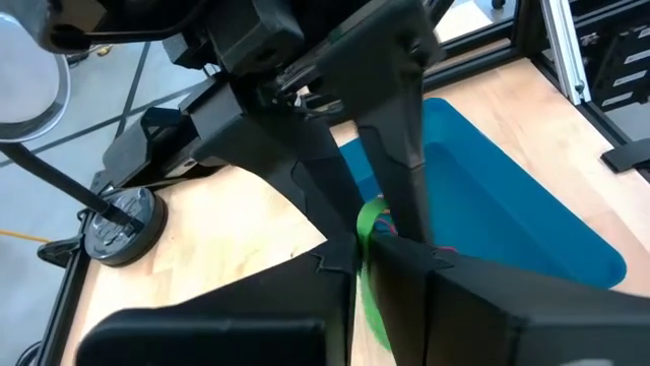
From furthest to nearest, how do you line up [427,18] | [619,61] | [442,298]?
1. [619,61]
2. [427,18]
3. [442,298]

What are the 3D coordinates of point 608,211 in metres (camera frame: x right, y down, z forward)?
(0.281, 0.026, 0.325)

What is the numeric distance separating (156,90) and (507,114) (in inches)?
104.36

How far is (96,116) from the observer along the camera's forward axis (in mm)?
2557

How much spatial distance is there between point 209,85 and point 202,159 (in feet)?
0.08

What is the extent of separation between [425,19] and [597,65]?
56.7cm

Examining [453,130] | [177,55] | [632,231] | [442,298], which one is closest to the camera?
[442,298]

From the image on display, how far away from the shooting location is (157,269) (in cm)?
45.9

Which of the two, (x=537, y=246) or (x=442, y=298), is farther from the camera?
(x=537, y=246)

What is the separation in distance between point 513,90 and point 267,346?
0.50 meters

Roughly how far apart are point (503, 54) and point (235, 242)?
457 millimetres

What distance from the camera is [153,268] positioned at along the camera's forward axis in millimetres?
463

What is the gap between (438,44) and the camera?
105 millimetres

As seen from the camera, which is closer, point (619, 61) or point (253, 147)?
point (253, 147)

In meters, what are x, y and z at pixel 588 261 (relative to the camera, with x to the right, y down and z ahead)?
(0.218, 0.063, 0.272)

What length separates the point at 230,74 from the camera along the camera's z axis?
11.1 cm

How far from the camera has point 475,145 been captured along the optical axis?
1.269 ft

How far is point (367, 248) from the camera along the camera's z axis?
107 mm

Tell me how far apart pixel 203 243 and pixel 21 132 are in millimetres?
232

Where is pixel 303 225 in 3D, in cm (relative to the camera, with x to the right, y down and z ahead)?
(-3.2, 5.0, 42.8)

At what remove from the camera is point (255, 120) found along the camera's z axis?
0.357 feet

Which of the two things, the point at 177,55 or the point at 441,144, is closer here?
the point at 177,55

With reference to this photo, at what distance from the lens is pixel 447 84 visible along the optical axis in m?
0.48
